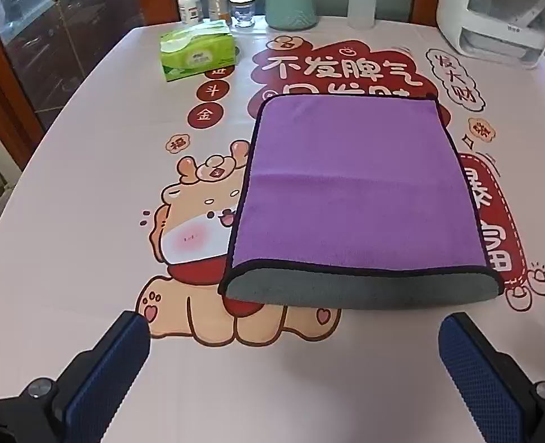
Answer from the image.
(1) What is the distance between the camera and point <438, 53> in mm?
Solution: 621
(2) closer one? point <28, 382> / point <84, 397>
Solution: point <84, 397>
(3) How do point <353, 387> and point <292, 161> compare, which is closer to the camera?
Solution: point <353, 387>
